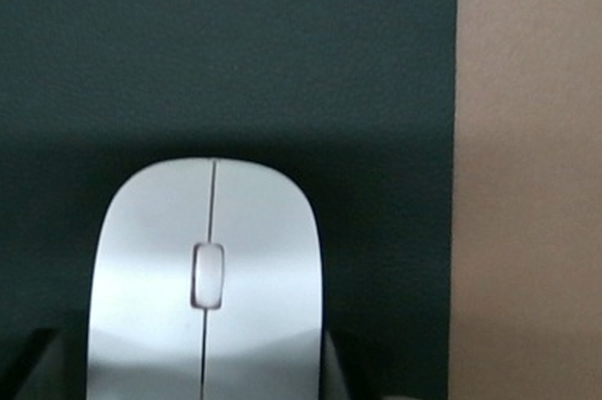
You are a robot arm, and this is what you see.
Prompt: sideways move needed to align with the white mouse at x=204, y=341?
Response: right by 4 millimeters

